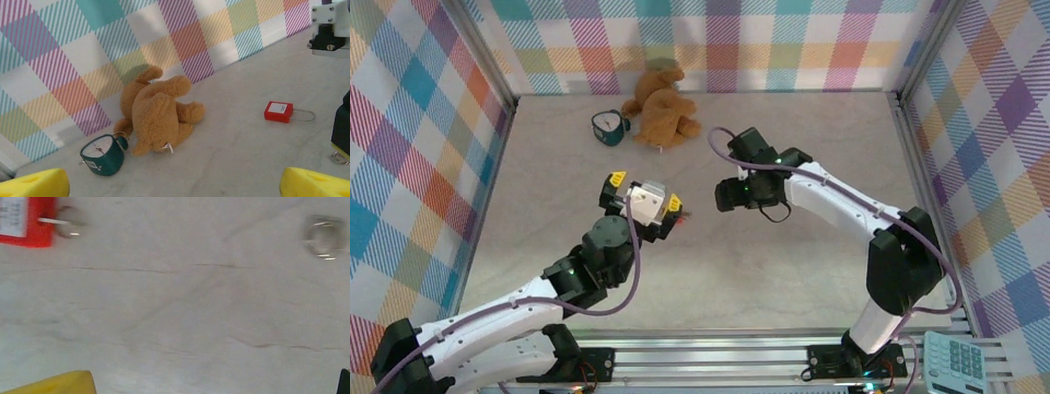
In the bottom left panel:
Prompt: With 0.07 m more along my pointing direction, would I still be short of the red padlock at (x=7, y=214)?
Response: yes

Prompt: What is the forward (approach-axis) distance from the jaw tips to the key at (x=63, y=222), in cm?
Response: Looks like 12.7 cm.

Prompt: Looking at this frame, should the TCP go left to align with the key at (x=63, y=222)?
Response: yes

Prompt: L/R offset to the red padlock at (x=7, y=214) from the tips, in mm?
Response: 132 mm to the left.

